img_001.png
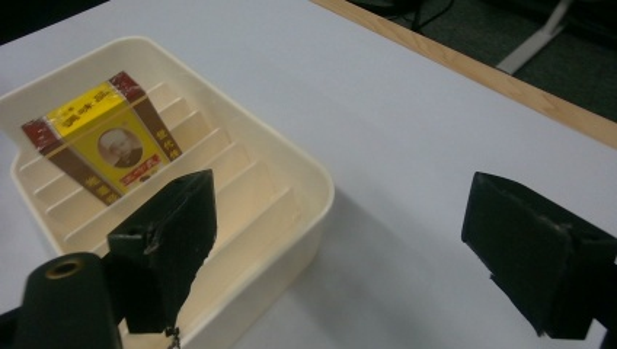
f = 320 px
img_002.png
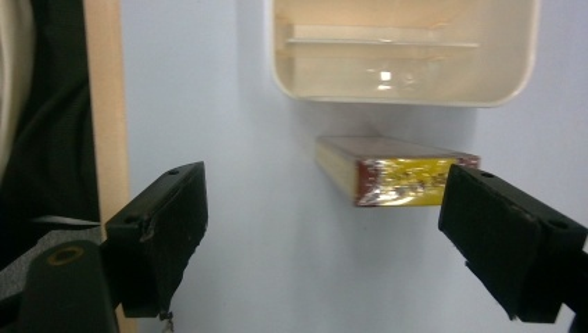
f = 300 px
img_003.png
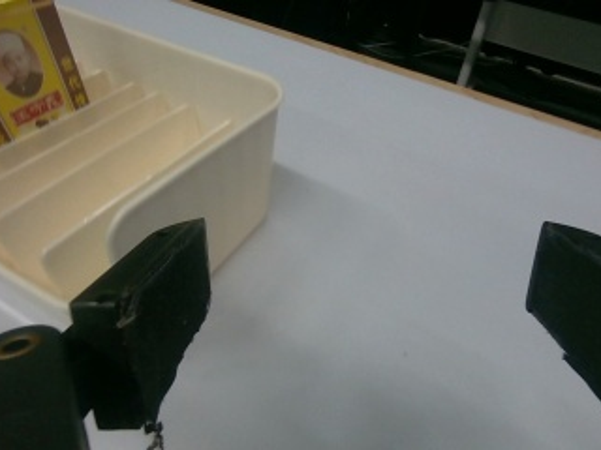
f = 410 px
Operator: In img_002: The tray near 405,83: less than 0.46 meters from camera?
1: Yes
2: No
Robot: 1
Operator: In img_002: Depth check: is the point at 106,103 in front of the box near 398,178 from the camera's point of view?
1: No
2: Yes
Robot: 1
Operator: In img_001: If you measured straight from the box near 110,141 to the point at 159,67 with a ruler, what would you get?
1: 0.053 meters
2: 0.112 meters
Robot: 2
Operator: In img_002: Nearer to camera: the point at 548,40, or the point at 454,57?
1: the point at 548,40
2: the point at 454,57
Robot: 2
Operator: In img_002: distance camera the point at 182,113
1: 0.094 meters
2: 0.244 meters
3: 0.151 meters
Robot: 2
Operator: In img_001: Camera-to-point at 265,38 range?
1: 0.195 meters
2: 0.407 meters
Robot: 2
